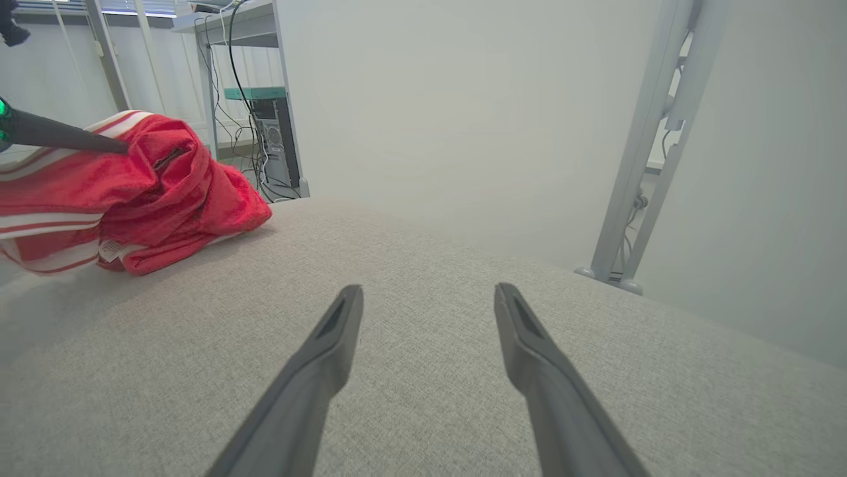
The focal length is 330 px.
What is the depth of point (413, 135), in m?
0.722
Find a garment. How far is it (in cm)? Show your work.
Pixel: (146, 193)
Edges: (134, 274), (136, 110)
Size in pixels = sqrt((136 - 134)^2 + (274 - 110)^2) = 164 px
True size ≈ 14.5 cm
Depth = focal length * true size / size in pixels = 330 * 14.5 / 164 = 29.2 cm
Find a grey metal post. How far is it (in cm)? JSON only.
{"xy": [634, 152], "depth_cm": 46.7}
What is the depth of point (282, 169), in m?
1.468
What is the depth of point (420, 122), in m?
0.694
